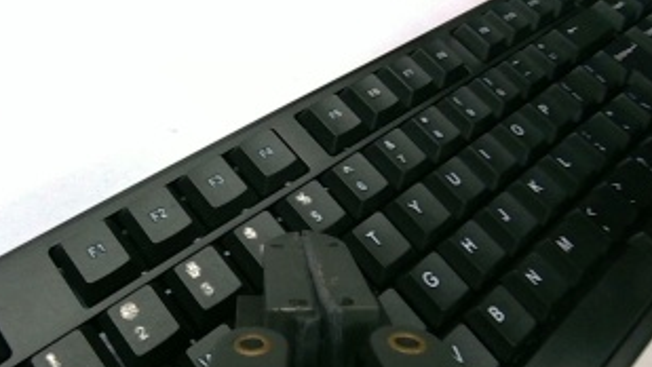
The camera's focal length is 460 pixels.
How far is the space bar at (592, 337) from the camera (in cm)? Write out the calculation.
Real span ~ 1.5 cm
Opposite edges: (568, 317), (610, 352)
Span in pixels = sqrt((610 - 568)**2 + (352 - 317)**2) = 55 px
Depth = focal length * real span / span in pixels = 460 * 1.5 / 55 = 12.5 cm
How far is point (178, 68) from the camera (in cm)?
17.9
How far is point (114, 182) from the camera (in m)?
0.152
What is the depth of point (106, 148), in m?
0.157
